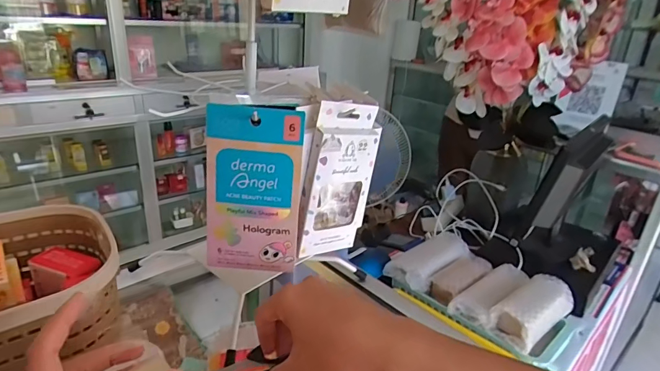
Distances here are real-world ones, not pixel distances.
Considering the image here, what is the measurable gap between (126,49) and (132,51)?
3.28 inches

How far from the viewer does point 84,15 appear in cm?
166.8

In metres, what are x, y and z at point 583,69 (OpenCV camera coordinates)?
(0.600, -0.275, 0.987)

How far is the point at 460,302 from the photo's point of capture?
0.676 m

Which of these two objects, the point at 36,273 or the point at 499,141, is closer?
the point at 36,273

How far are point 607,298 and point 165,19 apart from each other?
1.845 meters

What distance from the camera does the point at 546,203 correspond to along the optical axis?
803 millimetres

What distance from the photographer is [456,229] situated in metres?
1.090

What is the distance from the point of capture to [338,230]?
15.96 inches

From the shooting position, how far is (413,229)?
3.667 ft

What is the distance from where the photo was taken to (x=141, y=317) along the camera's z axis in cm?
173.5

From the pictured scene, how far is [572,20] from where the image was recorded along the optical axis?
35.76 inches

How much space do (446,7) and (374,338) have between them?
0.989 meters

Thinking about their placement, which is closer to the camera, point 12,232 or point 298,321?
point 298,321

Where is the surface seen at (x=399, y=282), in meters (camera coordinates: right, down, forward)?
(0.127, 0.179, 0.768)

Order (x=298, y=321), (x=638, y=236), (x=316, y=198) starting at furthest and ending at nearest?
(x=638, y=236) → (x=316, y=198) → (x=298, y=321)

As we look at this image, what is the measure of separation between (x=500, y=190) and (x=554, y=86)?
27.9cm

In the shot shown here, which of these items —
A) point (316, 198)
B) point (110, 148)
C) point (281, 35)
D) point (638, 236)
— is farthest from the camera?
point (281, 35)

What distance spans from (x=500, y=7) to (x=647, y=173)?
50.1 cm

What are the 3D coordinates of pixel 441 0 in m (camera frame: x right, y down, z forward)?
(0.283, -0.469, 1.060)

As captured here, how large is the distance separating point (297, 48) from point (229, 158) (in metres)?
2.133

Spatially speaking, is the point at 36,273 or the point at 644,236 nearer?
the point at 36,273

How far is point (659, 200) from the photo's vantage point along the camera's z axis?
101.1 cm
